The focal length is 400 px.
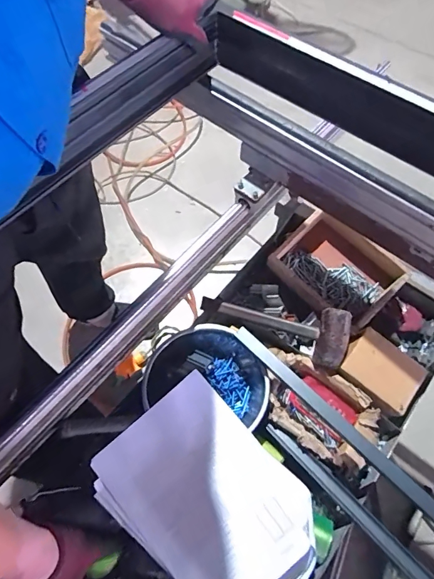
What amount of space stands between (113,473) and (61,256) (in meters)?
0.478

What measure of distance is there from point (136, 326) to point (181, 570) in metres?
0.347

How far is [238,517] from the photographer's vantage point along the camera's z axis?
0.575 m

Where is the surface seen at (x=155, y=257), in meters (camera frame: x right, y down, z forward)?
(-0.244, -0.124, 1.553)

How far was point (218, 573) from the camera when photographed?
1.784 ft

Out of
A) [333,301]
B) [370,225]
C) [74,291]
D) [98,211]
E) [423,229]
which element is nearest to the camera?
[423,229]

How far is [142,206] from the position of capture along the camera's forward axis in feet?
5.544

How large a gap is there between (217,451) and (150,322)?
0.228 meters

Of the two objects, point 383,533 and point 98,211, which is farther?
point 98,211

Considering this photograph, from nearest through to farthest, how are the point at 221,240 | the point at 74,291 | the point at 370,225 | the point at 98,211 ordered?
the point at 370,225 → the point at 221,240 → the point at 98,211 → the point at 74,291

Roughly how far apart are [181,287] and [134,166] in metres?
1.285

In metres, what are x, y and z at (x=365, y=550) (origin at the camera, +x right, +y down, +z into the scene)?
(0.419, 0.737, 1.113)

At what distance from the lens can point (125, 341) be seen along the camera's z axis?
0.620 m

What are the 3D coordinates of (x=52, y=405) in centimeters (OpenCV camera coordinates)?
(-23.3, 16.4, 55.9)

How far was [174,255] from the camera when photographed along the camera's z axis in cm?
156.1

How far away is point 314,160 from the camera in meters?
0.607

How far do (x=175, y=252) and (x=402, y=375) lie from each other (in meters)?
1.045

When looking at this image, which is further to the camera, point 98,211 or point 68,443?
point 98,211

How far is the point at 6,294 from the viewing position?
0.618 meters

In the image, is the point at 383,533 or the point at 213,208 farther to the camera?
the point at 213,208

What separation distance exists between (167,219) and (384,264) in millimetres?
1061

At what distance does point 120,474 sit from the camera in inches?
23.30

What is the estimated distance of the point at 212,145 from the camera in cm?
187.5
